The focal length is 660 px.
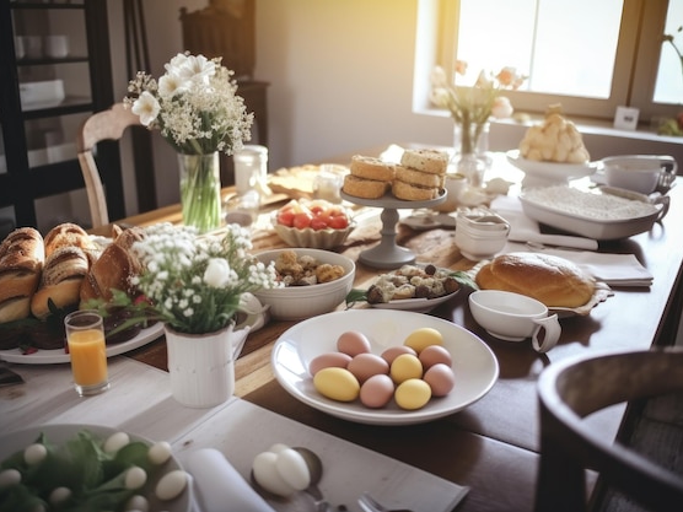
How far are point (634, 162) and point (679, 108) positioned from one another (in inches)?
40.8

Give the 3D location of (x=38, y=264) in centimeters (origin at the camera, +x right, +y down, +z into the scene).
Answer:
(-53, 2, 116)

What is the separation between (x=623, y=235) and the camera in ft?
5.66

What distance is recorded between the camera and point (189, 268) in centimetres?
88

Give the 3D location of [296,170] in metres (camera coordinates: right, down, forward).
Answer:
(-0.15, -0.30, 2.27)

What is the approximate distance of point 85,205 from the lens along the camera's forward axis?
3.54 metres

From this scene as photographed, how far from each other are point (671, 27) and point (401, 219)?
6.48 feet

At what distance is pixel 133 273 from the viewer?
1135 millimetres

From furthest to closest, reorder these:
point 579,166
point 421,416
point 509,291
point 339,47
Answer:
point 339,47, point 579,166, point 509,291, point 421,416

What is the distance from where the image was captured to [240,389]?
3.33 ft

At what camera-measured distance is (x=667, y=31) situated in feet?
9.89

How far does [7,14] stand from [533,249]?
2486 millimetres

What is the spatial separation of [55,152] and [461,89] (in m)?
2.08

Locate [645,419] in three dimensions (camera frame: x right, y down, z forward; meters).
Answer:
(1.09, 0.58, 2.35)

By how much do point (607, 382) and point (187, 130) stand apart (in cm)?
108

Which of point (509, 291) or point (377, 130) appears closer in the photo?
point (509, 291)

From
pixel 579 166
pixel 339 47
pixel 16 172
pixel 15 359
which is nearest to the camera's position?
pixel 15 359

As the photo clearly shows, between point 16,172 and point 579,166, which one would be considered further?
point 16,172

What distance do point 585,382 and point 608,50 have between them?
9.53 ft

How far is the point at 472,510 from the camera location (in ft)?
2.52

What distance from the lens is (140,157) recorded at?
375cm

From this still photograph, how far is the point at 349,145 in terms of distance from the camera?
149 inches
